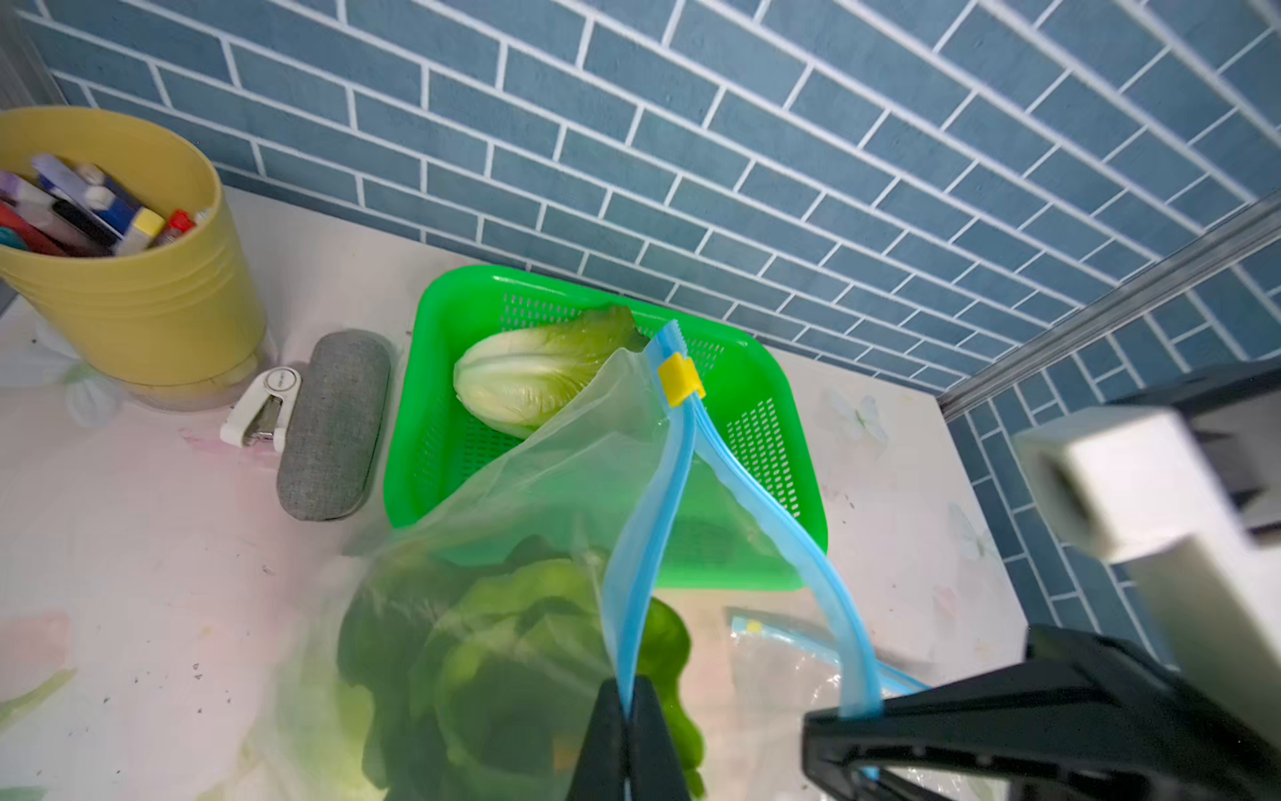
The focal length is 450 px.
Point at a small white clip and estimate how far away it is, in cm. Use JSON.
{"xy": [264, 407], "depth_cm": 35.6}
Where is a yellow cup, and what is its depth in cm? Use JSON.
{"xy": [162, 318], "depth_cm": 27.2}
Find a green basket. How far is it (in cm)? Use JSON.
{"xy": [478, 302], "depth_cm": 40.6}
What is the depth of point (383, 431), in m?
0.402
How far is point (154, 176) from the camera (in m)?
0.292
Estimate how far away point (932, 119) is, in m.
0.424
